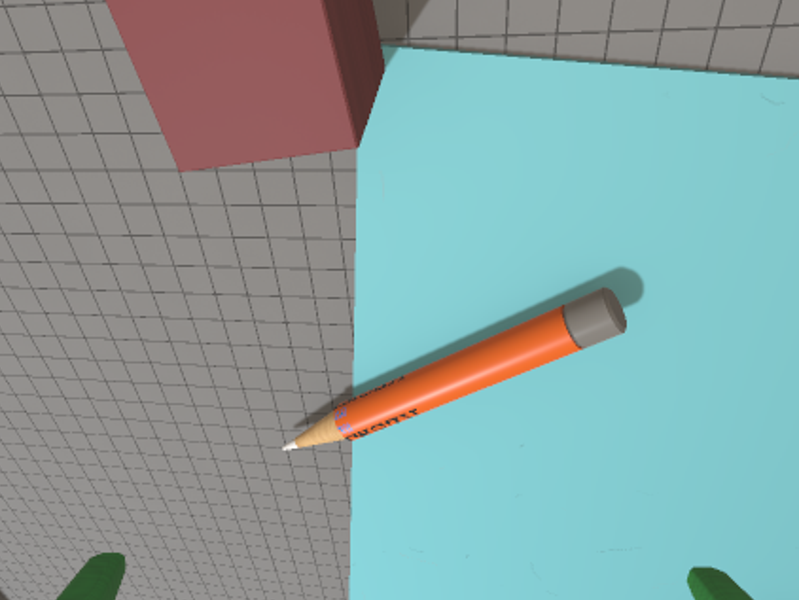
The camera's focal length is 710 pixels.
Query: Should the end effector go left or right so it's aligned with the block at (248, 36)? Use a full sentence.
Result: To grasp the block at (248, 36), the jaws have to slide left.
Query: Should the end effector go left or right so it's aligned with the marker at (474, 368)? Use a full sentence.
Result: To grasp the marker at (474, 368), the jaws have to slide right.
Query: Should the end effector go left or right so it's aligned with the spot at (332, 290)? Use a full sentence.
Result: To grasp the spot at (332, 290), the jaws have to slide left.
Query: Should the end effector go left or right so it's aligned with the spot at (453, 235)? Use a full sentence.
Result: To grasp the spot at (453, 235), the jaws have to slide right.
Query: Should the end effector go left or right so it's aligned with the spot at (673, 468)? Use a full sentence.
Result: To grasp the spot at (673, 468), the jaws have to slide right.
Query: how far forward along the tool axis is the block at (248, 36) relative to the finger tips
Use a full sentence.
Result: For the fingertips to be even with the block at (248, 36), the arm must advance 0.066 metres.
